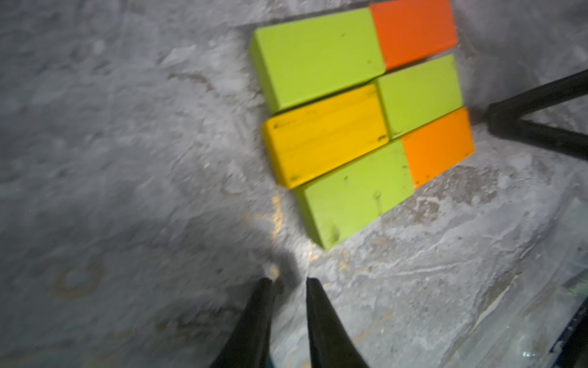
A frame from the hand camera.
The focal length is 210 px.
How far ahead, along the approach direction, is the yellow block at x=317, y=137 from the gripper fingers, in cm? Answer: Estimated 2.7cm.
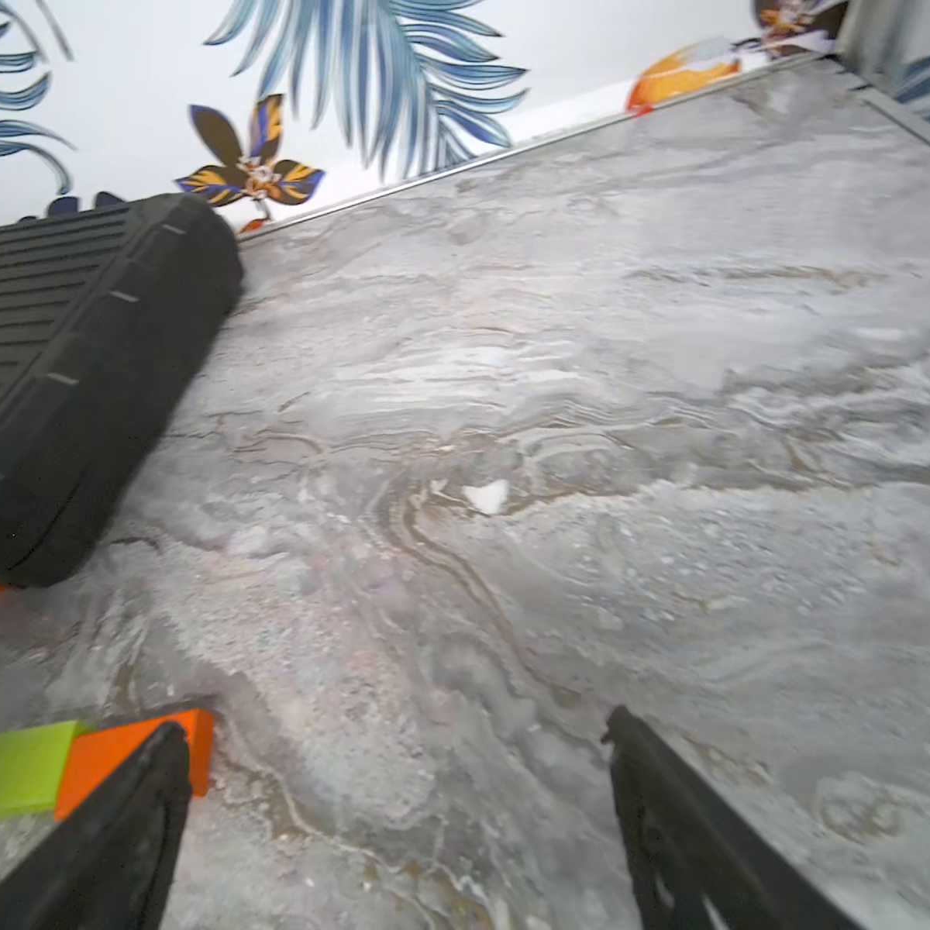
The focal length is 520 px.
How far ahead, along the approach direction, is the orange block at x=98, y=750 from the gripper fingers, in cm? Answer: Estimated 8.1cm.
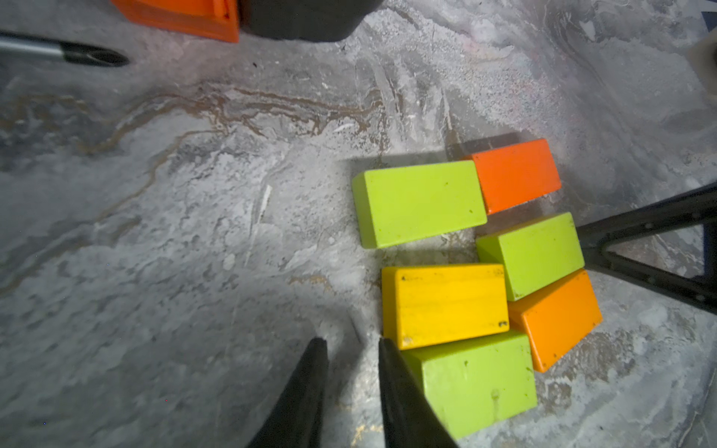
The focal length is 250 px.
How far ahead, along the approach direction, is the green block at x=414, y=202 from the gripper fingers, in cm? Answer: Estimated 3.2cm.
